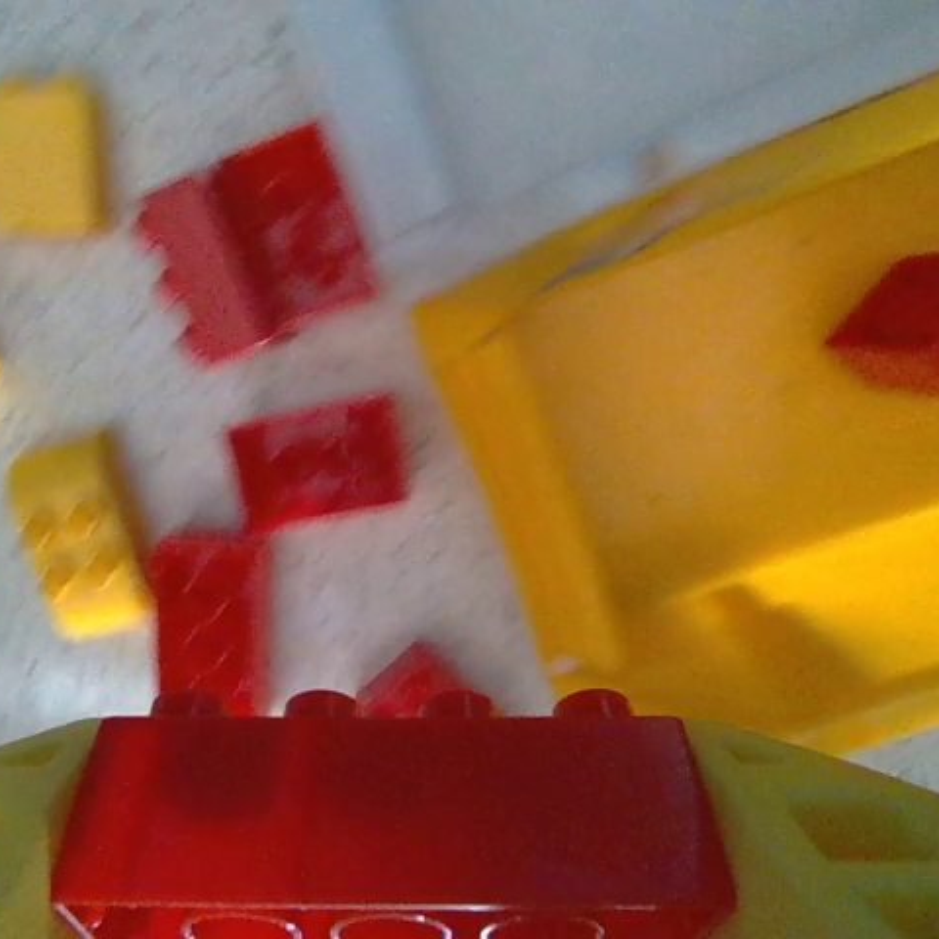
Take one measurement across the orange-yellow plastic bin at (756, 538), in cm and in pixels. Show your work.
Physical size ~ 11.8 cm
Edges: (704, 175), (917, 728)
Size in the image = sqrt((917 - 704)**2 + (728 - 175)**2) = 593 px
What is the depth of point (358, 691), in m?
0.250
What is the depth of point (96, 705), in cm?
26.1
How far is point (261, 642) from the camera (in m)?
0.235
